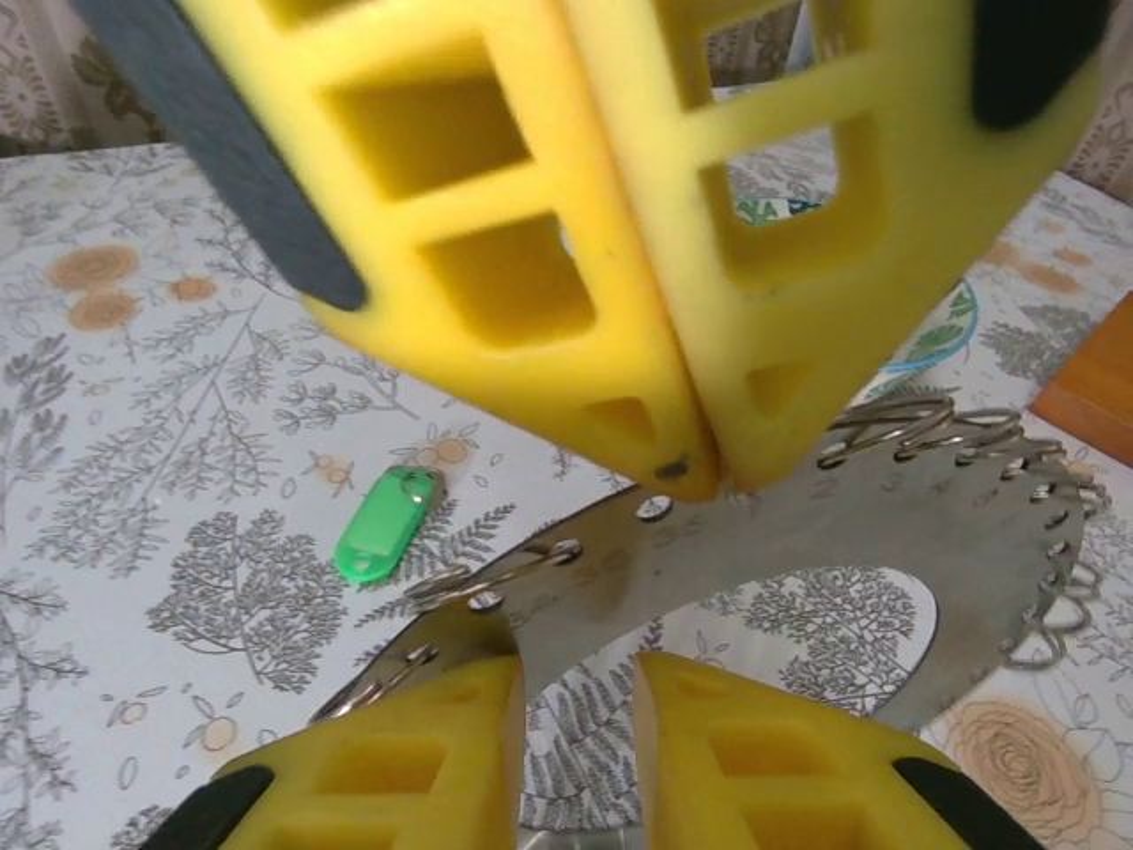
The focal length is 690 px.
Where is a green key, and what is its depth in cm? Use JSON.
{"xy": [383, 526], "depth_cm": 23.5}
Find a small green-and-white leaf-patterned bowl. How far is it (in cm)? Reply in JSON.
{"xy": [946, 332], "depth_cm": 27.1}
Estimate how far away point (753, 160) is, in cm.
48.5
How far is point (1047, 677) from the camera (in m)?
0.220
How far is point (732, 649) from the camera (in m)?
0.220
